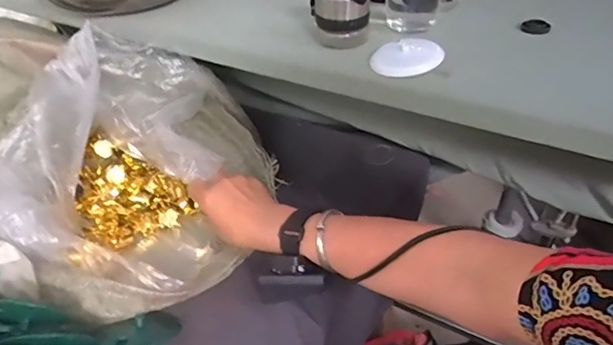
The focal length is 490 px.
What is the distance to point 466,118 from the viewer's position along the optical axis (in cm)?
46.9

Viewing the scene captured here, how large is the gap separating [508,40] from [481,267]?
0.56 m

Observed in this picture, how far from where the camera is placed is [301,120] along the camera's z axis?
2.479ft

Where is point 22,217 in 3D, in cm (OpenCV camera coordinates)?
(-25.5, 4.0, 44.1)

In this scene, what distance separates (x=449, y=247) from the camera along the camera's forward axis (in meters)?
0.39

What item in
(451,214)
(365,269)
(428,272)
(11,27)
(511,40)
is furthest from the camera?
(451,214)

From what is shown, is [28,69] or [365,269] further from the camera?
[28,69]

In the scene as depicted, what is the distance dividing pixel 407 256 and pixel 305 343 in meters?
0.14

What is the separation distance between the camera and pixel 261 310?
488 millimetres

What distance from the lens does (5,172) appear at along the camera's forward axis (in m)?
0.52

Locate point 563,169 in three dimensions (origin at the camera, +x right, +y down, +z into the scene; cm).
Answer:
(30.7, -0.4, 58.6)

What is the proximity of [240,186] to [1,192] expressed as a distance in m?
0.23

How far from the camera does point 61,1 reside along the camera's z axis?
65.9cm

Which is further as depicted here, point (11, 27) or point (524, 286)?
point (11, 27)

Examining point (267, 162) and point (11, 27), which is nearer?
point (267, 162)

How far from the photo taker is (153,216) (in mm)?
604

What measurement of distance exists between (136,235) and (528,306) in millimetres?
441

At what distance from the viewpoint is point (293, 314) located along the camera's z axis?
0.49 metres

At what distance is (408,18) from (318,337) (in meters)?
0.41

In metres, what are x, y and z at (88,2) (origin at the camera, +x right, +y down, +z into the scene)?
(-0.291, -0.227, 0.656)

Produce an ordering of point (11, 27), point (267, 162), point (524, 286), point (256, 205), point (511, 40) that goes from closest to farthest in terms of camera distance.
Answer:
point (524, 286) → point (256, 205) → point (267, 162) → point (11, 27) → point (511, 40)

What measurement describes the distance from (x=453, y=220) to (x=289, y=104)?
2.156 ft

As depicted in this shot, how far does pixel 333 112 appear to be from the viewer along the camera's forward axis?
2.246 feet
